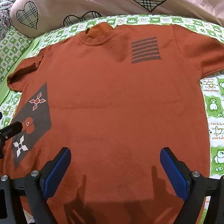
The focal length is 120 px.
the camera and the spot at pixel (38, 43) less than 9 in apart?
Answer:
no
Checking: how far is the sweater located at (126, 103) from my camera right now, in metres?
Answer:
0.208 m
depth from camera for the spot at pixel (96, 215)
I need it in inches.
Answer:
5.3 in
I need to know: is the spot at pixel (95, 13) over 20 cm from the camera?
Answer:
yes
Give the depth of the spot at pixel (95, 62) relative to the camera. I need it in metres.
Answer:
0.276 m
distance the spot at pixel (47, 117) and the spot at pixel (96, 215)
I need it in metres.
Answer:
0.220 m
